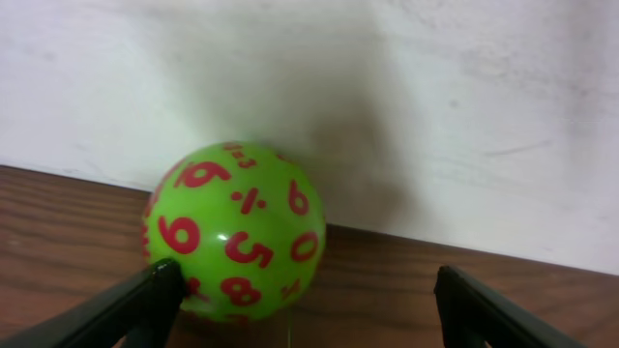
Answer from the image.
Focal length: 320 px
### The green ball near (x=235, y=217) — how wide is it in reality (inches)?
Just about 2.0in.

